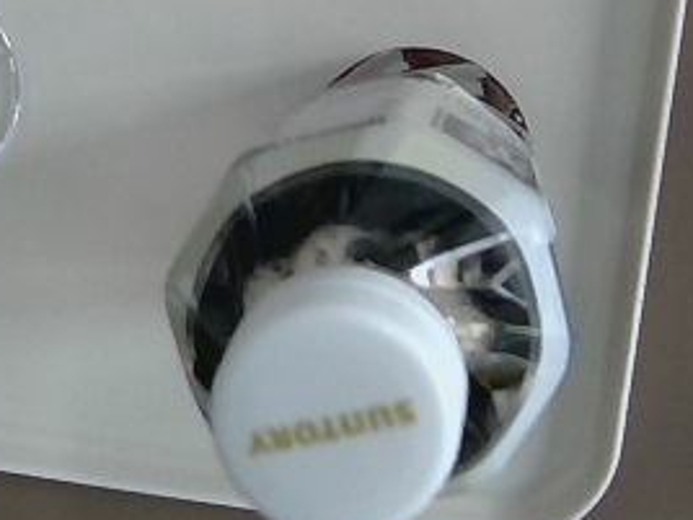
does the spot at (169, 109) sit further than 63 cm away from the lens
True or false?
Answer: False
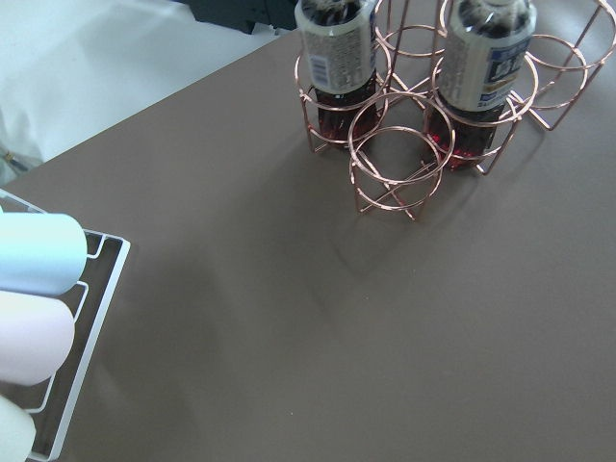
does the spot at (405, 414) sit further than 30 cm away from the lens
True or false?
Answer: True
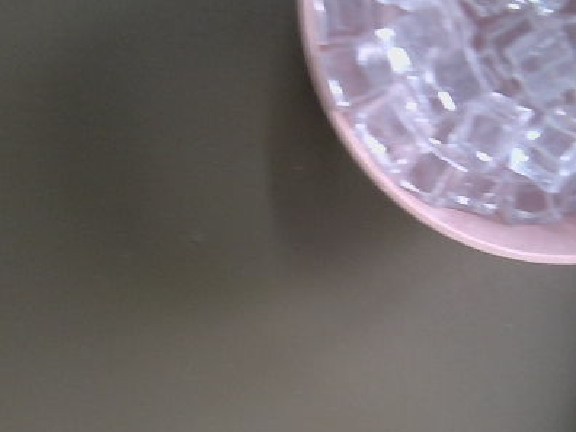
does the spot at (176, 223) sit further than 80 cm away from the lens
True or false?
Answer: False
